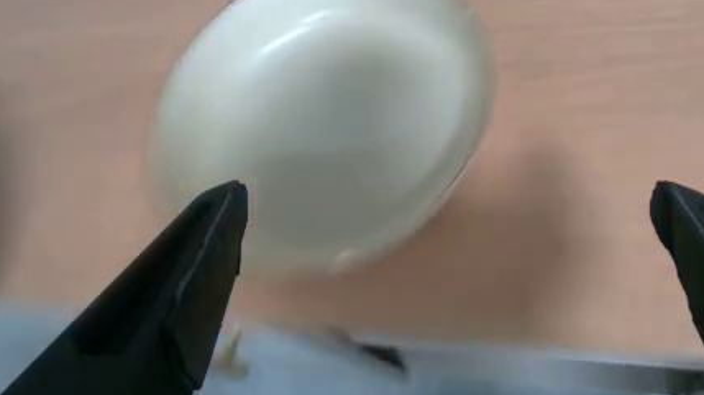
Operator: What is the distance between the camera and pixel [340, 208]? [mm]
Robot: 246 millimeters.
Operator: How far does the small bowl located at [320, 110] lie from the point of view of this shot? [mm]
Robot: 277 millimeters.
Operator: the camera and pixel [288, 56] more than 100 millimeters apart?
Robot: Yes.
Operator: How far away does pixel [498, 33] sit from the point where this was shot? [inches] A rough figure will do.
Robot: 11 inches.
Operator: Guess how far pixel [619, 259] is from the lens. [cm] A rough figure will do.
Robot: 20 centimeters.
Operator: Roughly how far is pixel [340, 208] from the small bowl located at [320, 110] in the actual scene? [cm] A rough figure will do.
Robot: 6 centimeters.
